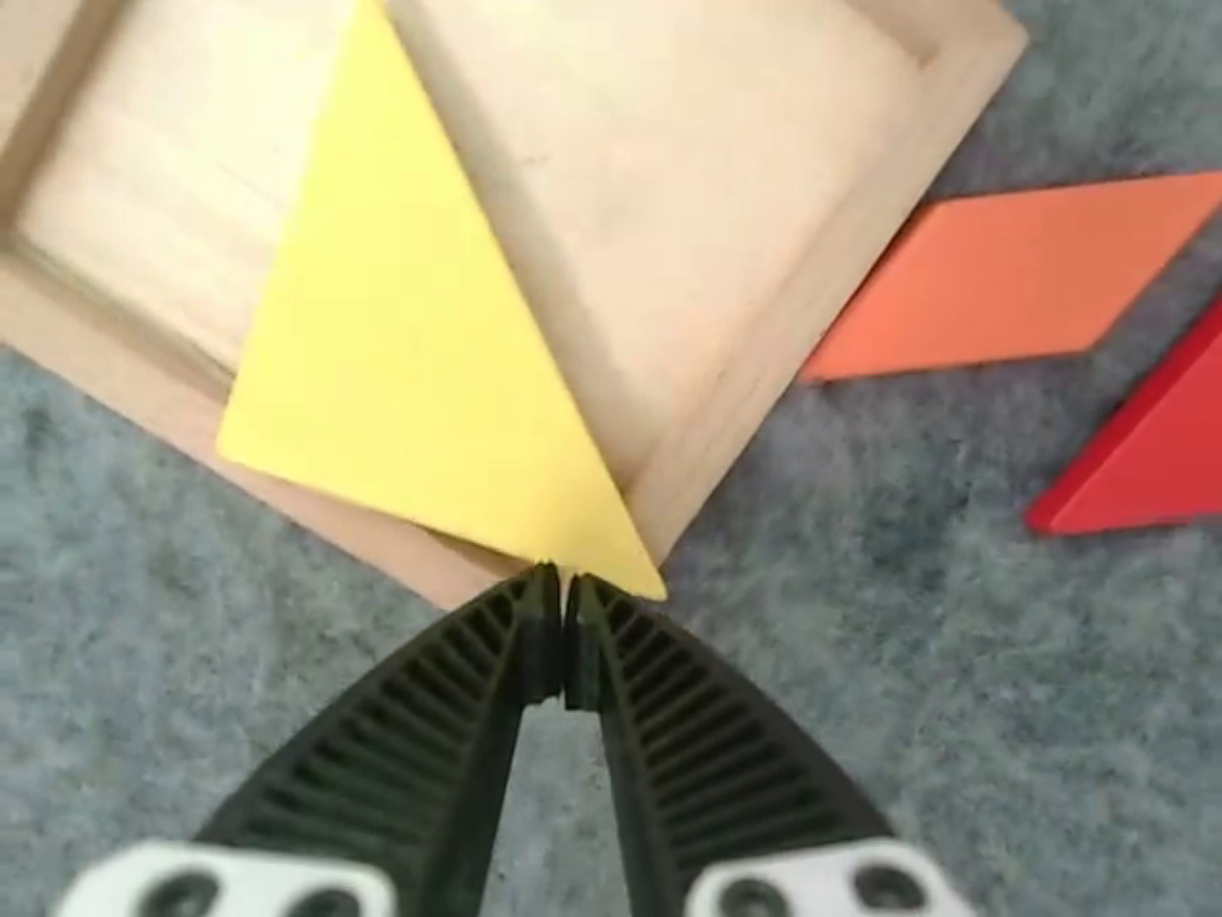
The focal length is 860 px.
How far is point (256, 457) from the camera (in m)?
0.13
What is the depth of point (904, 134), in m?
0.13
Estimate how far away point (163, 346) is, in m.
0.13
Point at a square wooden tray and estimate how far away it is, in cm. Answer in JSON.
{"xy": [821, 268], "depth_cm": 13.0}
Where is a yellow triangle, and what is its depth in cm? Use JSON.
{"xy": [411, 365], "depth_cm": 12.5}
